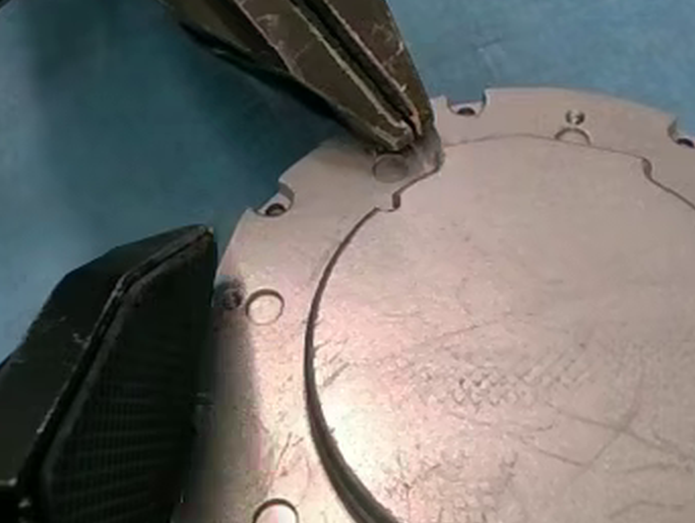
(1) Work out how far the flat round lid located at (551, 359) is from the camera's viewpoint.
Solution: Around 86 millimeters.
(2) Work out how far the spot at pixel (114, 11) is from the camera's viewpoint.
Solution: Around 190 millimeters.
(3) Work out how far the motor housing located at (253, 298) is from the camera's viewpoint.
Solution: Around 100 millimeters.
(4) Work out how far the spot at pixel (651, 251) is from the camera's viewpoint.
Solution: Around 92 millimeters.
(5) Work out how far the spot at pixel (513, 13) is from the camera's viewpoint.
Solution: Around 175 millimeters.
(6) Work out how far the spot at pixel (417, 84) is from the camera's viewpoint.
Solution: Around 112 millimeters.
